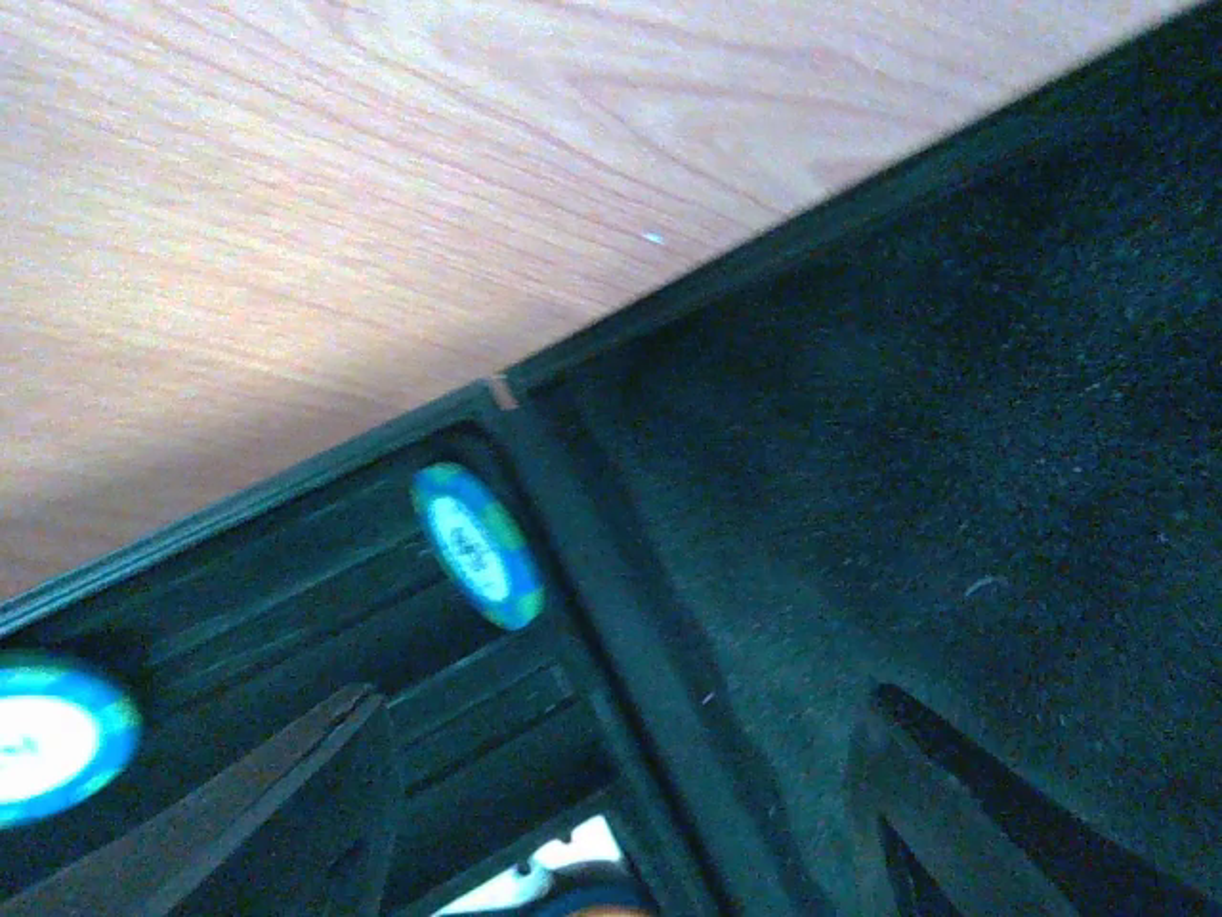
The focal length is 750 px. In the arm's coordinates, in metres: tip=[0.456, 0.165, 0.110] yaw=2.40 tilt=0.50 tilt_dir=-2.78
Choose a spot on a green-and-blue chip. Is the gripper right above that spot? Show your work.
Green-and-blue chip: at (472, 530)
Where the gripper would land: (549, 614)
Gap right in the image ≈ -0.016 m
Gap up in the image ≈ 0.018 m
Image right, in the arm's axes = (cos(yaw), sin(yaw)) = (cos(2.40), sin(2.40)) = (-0.737, 0.675)
Image up, in the arm's axes = (-sin(yaw), cos(yaw)) = (-0.675, -0.737)
Move = gap right × image right + gap up × image up = -0.016 × (-0.737, 0.675) + 0.018 × (-0.675, -0.737) = (0.000, -0.024) m
Target = tip + move = (0.456, 0.165) + (0.000, -0.024) = (0.456, 0.141) m
Length of the move = √(0.000² + (-0.024)²) = 0.024 m
Lined up (within 0.02 m)? 0.024 ≥ 0.02, so no
